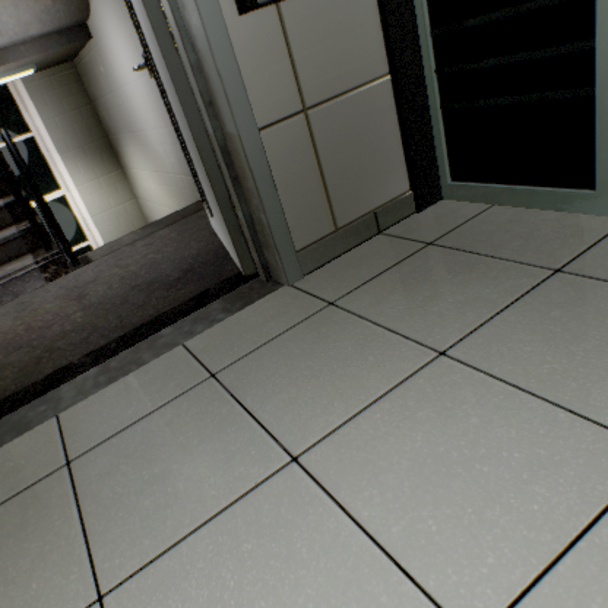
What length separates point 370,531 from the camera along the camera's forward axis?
0.92m

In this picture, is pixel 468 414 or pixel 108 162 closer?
pixel 468 414

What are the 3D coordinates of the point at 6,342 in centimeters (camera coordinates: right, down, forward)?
(-153, 20, 226)

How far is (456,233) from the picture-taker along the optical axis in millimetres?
1928

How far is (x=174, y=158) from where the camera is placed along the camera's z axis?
4846 mm

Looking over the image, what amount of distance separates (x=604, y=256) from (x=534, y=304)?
0.32m

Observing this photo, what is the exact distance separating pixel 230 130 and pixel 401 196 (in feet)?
2.86

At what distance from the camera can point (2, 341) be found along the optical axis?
7.51 feet

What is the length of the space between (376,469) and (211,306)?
44.7 inches

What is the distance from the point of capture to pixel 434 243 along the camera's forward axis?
190 centimetres

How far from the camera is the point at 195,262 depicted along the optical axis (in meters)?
2.49

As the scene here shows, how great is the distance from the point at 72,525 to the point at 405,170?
1846 millimetres

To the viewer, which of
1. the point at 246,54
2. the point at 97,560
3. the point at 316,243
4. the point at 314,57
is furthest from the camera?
the point at 316,243

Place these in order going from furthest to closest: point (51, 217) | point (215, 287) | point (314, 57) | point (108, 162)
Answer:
point (108, 162)
point (51, 217)
point (215, 287)
point (314, 57)

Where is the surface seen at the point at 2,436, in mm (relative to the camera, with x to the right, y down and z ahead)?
(-1058, 462, 1534)

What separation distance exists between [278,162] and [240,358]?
0.76 m

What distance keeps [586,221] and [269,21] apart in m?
1.30

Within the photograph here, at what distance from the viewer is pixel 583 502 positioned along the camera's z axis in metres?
0.88

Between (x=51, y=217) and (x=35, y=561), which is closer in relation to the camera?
(x=35, y=561)

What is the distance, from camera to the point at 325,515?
0.98 m

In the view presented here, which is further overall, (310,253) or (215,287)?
(215,287)

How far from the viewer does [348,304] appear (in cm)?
168

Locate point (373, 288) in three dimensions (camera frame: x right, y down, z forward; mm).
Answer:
(242, -56, 1726)
